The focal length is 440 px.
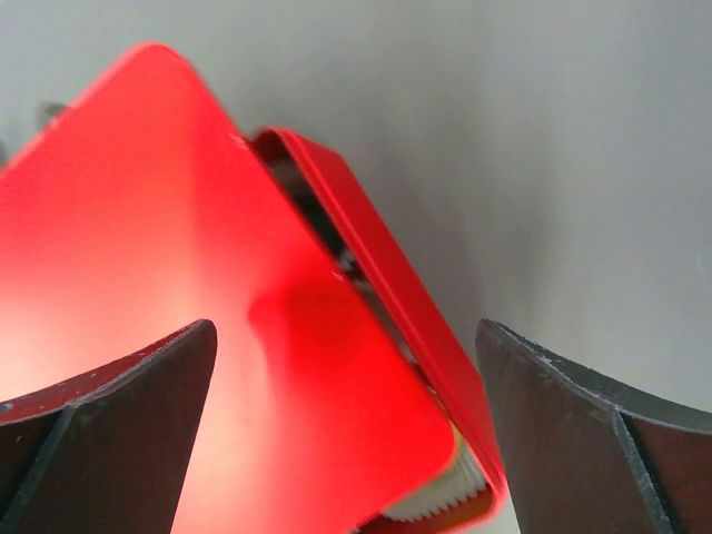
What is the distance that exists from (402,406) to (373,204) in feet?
0.412

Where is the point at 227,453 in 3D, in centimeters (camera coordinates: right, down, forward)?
(-5.2, 7.4, 17.6)

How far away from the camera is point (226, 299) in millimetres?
169

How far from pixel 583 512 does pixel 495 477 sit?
0.102 meters

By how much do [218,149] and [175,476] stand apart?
11.1 centimetres

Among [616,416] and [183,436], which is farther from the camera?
[183,436]

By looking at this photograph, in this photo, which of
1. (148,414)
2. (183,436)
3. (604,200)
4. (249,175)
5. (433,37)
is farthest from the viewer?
(433,37)

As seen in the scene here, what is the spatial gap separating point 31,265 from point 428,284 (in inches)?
7.29

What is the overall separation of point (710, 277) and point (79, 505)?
0.240 m

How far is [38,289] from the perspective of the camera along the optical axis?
7.00 inches

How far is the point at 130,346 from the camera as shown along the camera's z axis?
176 mm

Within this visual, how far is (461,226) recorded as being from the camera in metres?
0.234

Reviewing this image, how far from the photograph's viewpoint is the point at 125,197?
16.9 cm

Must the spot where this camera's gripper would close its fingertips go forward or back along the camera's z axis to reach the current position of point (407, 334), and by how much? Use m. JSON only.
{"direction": "forward", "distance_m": 0.035}

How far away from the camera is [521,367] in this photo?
0.361ft

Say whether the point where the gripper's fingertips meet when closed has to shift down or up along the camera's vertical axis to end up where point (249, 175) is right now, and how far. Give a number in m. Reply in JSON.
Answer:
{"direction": "up", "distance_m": 0.056}

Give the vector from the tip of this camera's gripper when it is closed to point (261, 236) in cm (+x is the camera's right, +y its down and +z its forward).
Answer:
(-3.2, -3.3, 1.6)

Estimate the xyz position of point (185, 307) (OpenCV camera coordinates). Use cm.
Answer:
(-6.7, 1.4, 17.1)

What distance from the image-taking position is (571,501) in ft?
0.279

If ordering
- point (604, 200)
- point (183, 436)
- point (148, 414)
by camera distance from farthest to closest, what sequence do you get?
point (604, 200) → point (183, 436) → point (148, 414)

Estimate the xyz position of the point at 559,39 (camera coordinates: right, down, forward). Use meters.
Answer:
(0.100, -0.114, 0.212)

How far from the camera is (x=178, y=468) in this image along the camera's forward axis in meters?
0.118

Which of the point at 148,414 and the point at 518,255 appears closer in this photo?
the point at 148,414

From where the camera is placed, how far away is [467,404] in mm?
183

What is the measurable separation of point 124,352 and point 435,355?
12.9 centimetres

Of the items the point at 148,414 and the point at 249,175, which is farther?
the point at 249,175

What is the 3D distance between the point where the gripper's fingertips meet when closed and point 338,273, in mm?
24
